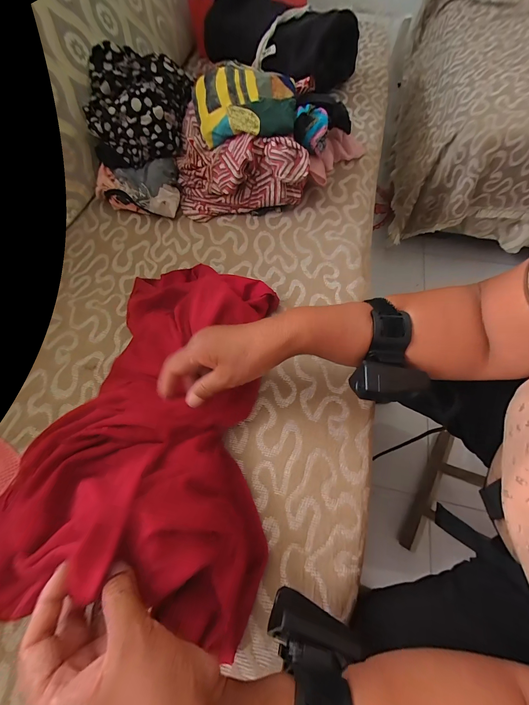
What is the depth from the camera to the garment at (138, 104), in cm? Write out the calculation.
Edge pixels: (127, 45), (127, 167)
Actual size across the view ≈ 21.9 cm
Size in the image = 167 - 45 = 122 px
Focal length ≈ 270 px
Depth = focal length × actual size / size in the image = 270 × 21.9 / 122 = 48.5 cm
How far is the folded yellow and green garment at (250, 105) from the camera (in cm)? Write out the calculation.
Edge pixels: (192, 102), (295, 102)
Actual size across the view ≈ 16.0 cm
Size in the image = 295 - 192 = 103 px
Depth = focal length × actual size / size in the image = 270 × 16.0 / 103 = 41.9 cm
